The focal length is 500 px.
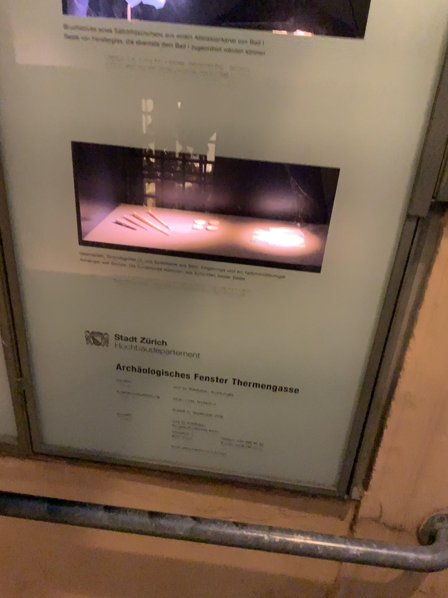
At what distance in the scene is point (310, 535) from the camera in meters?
0.93

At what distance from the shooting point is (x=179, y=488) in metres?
0.98

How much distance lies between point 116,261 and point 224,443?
0.39 metres

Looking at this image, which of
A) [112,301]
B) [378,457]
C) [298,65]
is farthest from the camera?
[378,457]

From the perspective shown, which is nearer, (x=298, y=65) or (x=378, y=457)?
(x=298, y=65)

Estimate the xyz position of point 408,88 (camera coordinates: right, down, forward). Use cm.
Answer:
(22, -25, 60)

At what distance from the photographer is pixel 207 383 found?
85cm

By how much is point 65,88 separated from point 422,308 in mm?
588

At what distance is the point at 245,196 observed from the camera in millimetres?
923

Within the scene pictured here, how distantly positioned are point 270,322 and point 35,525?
724 millimetres

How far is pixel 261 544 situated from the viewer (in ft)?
2.85

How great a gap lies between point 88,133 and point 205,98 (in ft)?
0.55

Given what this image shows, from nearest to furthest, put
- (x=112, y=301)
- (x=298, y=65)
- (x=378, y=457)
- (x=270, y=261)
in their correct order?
(x=298, y=65), (x=270, y=261), (x=112, y=301), (x=378, y=457)

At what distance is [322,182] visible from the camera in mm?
895

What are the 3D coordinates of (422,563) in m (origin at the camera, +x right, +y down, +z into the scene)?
(0.35, 0.47, 0.87)

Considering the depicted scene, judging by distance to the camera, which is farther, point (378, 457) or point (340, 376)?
point (378, 457)

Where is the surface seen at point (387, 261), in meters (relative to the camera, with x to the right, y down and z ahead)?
(0.23, -0.04, 0.70)

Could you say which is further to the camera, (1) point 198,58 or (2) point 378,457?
(2) point 378,457

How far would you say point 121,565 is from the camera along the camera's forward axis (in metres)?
1.10

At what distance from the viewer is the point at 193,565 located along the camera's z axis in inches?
42.6

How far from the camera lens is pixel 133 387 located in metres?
0.87

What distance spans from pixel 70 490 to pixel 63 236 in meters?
0.54

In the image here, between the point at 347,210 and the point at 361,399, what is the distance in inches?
12.7
